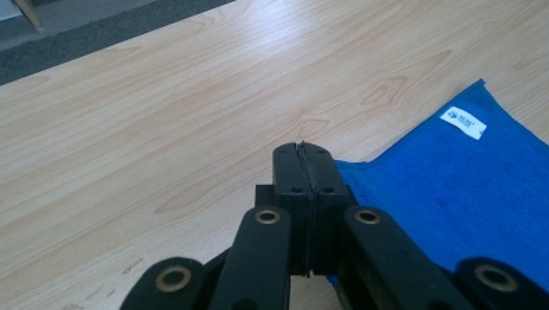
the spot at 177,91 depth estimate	26.8cm
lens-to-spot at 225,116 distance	25.8cm
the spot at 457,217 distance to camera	22.4cm
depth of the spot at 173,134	24.6cm
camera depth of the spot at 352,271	7.3cm
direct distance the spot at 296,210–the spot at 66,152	22.5cm
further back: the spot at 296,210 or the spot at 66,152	The spot at 66,152
